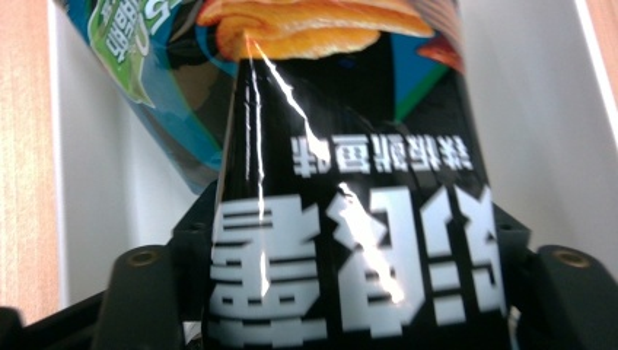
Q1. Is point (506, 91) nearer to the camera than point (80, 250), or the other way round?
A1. point (80, 250)

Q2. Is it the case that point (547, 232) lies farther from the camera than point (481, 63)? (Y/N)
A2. N

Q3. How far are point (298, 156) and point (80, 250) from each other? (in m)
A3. 0.117

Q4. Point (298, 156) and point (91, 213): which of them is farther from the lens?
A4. point (91, 213)

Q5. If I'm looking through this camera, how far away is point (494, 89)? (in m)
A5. 0.157

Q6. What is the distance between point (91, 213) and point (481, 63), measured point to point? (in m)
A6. 0.199

